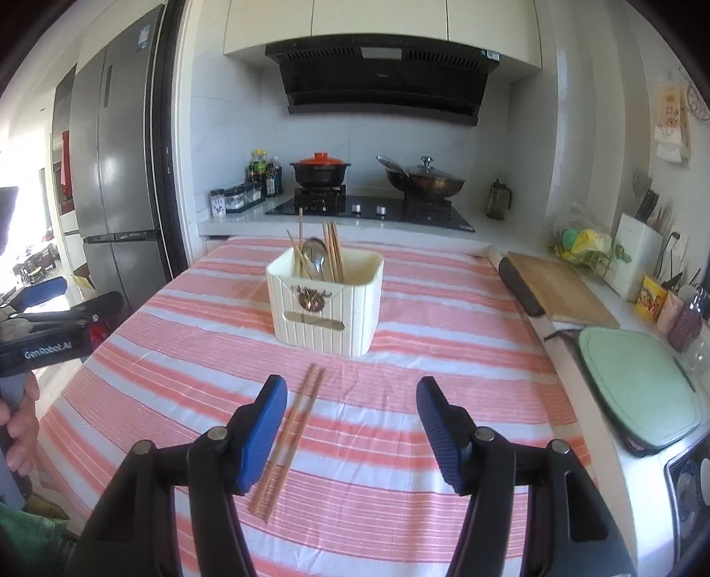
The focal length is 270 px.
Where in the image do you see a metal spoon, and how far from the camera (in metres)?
(316,262), 0.460 metres

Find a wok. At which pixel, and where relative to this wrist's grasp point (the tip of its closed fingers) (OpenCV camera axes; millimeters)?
(426, 180), offset (267, -481, 730)

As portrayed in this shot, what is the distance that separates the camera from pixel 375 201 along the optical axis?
1.15m

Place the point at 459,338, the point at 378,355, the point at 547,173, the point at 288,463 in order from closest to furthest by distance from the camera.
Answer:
the point at 288,463
the point at 378,355
the point at 459,338
the point at 547,173

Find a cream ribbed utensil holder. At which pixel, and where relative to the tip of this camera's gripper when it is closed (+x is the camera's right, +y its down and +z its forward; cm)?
[326, 302], offset (-3.3, -4.3, 24.3)

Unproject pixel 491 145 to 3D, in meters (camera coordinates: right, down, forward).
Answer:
(0.696, -0.796, 1.043)

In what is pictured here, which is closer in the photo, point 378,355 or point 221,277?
point 378,355

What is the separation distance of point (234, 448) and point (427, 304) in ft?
1.68

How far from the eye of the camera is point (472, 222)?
3.239 ft

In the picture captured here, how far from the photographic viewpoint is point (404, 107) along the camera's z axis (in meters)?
0.96

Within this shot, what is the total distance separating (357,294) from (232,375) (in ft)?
0.72

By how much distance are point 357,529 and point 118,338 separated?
21.47 inches

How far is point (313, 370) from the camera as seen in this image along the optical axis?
0.39m

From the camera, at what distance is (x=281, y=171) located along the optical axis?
1.26 m

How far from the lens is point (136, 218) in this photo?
0.84 meters

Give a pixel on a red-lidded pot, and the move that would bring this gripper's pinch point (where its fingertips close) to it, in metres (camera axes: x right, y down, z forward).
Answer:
(321,171), offset (-0.114, -0.559, 0.828)

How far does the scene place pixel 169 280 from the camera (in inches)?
38.09

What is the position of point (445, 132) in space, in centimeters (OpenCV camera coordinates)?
(46.0, -84.6, 106.4)

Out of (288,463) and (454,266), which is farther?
(454,266)

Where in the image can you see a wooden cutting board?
(559, 291)

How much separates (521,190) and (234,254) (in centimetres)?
113.2

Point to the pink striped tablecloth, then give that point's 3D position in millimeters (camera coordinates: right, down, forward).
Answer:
(400, 435), at (61, 157, 303)

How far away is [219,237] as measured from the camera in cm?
91.6
